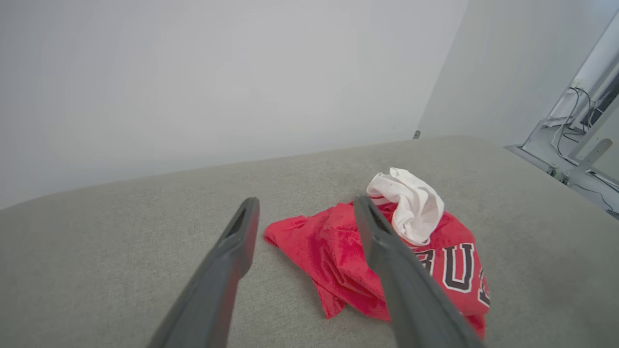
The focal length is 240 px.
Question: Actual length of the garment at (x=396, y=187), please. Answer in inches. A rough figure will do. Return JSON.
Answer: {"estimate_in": 3}

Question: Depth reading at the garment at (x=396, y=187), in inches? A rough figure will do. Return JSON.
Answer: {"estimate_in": 10}

